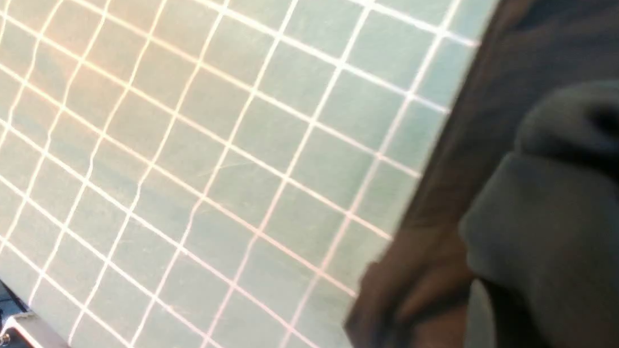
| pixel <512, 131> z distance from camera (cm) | 26.8 |
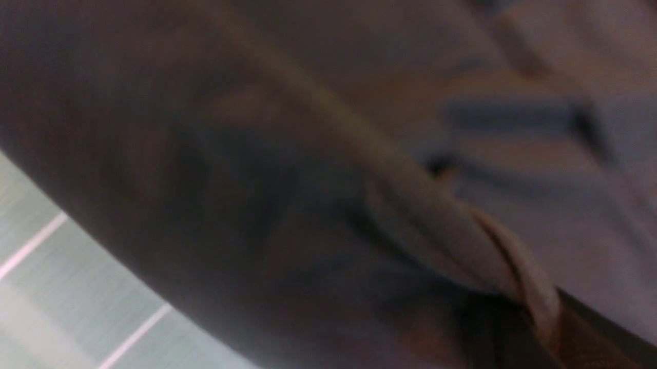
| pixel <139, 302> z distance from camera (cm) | 17.5 |
